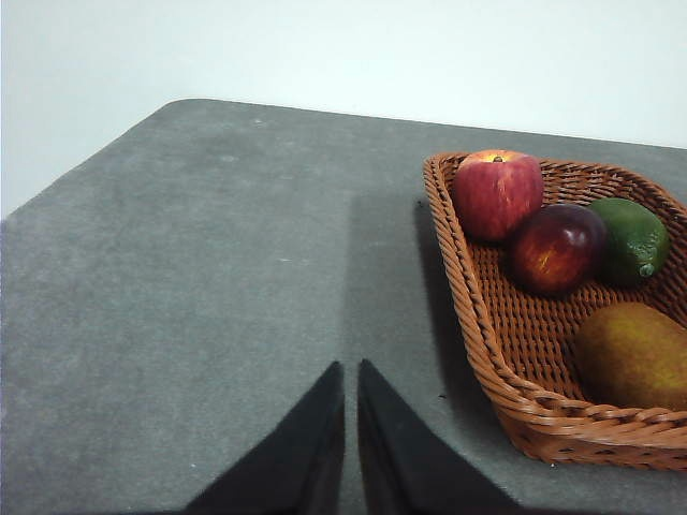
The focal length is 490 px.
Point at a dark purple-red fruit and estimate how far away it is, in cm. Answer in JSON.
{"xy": [555, 249], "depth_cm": 31.8}
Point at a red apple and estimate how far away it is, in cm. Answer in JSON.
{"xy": [497, 193], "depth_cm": 36.3}
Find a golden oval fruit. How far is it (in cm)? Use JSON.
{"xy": [633, 353], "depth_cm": 24.4}
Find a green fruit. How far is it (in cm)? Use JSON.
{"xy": [633, 240], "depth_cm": 33.7}
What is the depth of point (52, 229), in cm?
38.2
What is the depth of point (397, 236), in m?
0.423
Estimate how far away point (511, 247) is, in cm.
35.1
